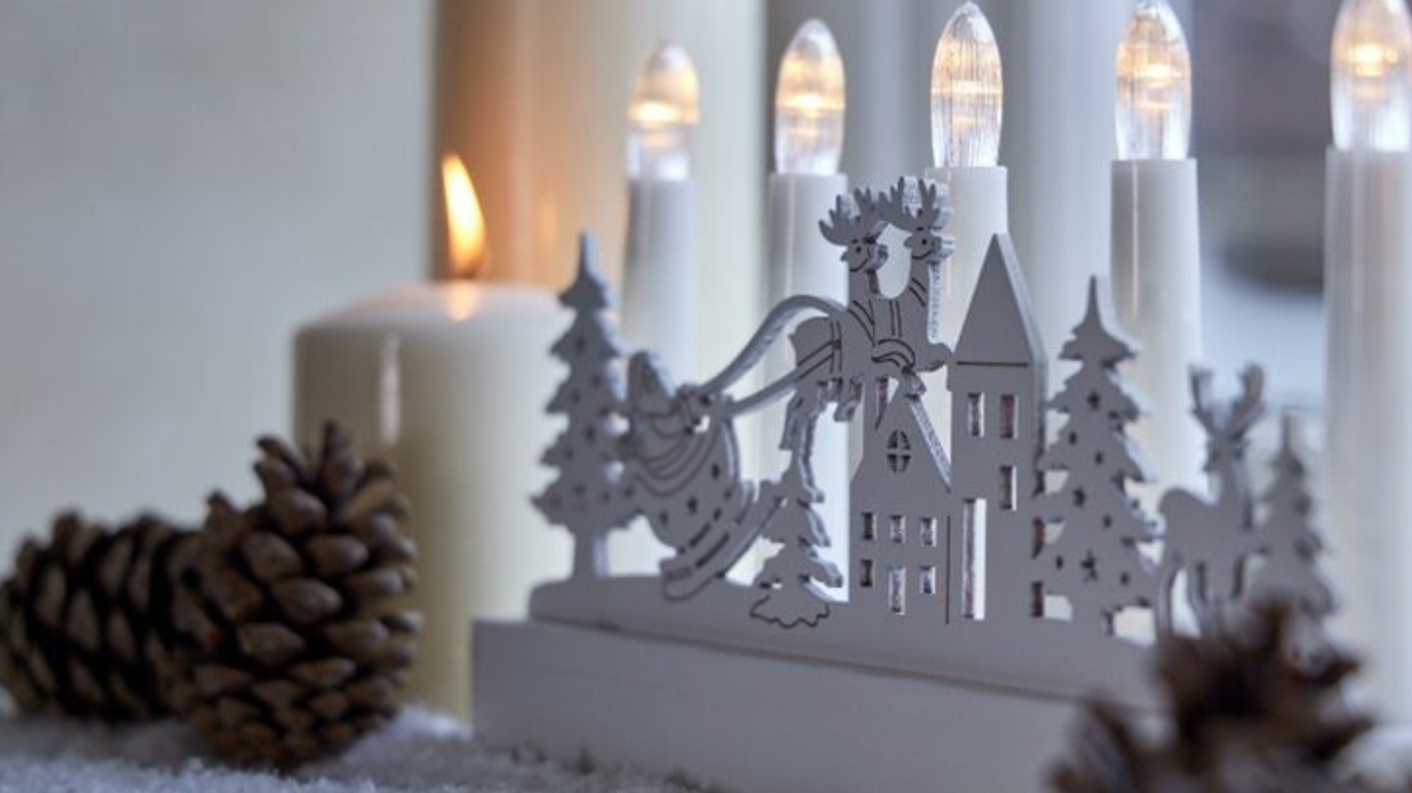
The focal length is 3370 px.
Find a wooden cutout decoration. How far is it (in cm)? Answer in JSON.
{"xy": [920, 569], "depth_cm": 61.7}
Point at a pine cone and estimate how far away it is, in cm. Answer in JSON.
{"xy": [297, 609], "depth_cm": 68.6}
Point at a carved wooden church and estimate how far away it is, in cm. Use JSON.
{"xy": [966, 483], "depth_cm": 60.8}
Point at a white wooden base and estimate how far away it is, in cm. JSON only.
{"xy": [823, 731], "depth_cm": 62.8}
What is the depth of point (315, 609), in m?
0.687
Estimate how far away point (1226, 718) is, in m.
0.499
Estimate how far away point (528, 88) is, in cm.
84.9
